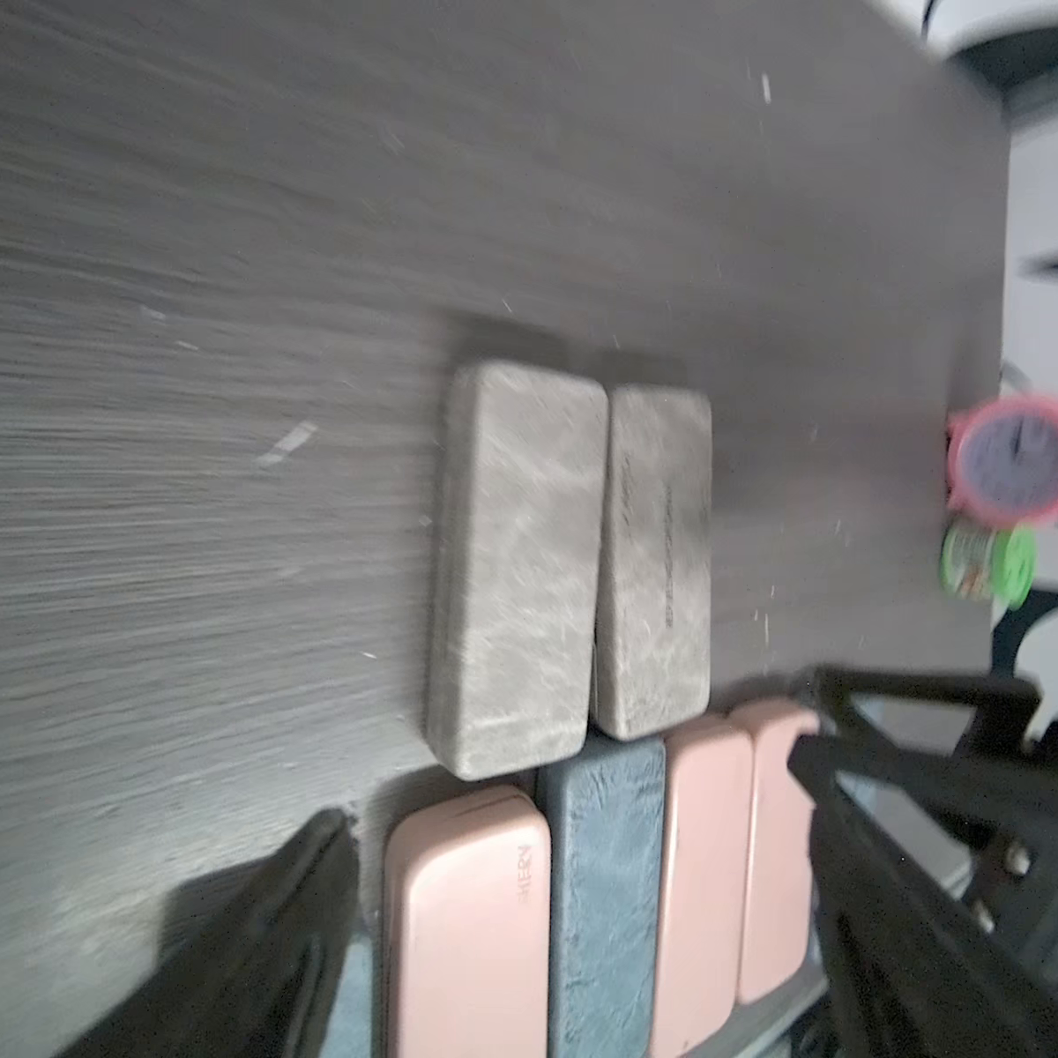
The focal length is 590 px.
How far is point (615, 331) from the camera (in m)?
0.311
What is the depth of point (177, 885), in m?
0.207
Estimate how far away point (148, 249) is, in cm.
19.4
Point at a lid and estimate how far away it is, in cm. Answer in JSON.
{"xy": [1015, 545], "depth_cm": 51.1}
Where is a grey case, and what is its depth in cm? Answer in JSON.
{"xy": [527, 416], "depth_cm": 24.2}
